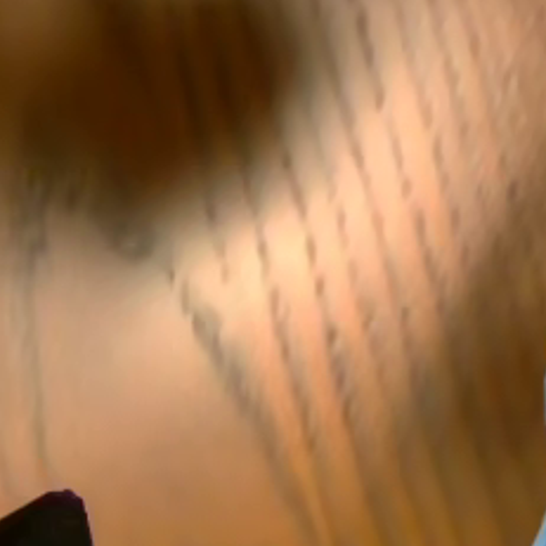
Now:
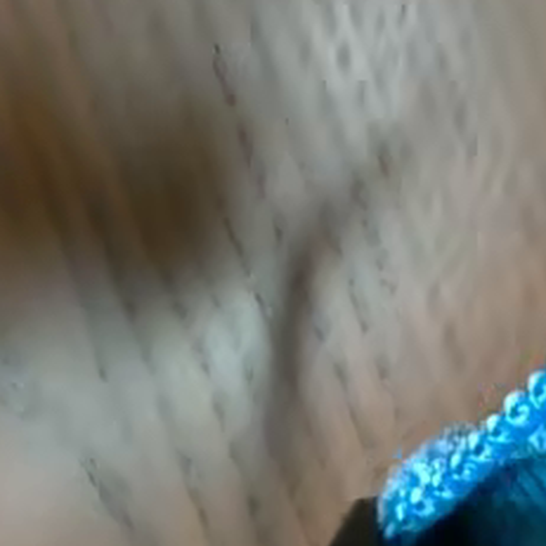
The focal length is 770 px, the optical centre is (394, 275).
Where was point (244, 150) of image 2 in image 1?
[365, 51]
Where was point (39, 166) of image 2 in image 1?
[182, 53]
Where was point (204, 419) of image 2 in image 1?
[301, 277]
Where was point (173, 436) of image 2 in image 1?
[269, 287]
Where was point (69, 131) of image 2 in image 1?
[214, 25]
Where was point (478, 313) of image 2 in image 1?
[541, 194]
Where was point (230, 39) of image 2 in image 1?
out of view
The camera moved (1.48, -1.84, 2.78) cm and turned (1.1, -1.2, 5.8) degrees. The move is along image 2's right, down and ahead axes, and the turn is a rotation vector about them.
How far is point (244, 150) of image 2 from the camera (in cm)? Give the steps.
In image 1: (365, 51)
Lens distortion: small
Corrected for the turn = (365, 51) rotated by (-1.1, 1.2, -5.8) degrees = (360, 70)
Shift in x = 360 - 244 = 116 px
Pixels from centre = 360 - 394 = -34 px
Depth = (focal length * move right - pixels from centre * move ahead) / shift = (770 * 1.48 - (-34) * 2.78) / 116 = (1139.6 - (-94.52)) / 116 = 1234.12 / 116 = 10.6 cm
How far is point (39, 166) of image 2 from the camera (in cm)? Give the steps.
In image 1: (182, 53)
Lens distortion: small
Corrected for the turn = (182, 53) rotated by (-1.1, 1.2, -5.8) degrees = (180, 92)
Shift in x = 180 - 39 = 141 px
Pixels from centre = 180 - 394 = -214 px
Depth = (focal length * move right - pixels from centre * move ahead) / shift = (770 * 1.48 - (-214) * 2.78) / 141 = (1139.6 - (-594.92)) / 141 = 1734.52 / 141 = 12.3 cm
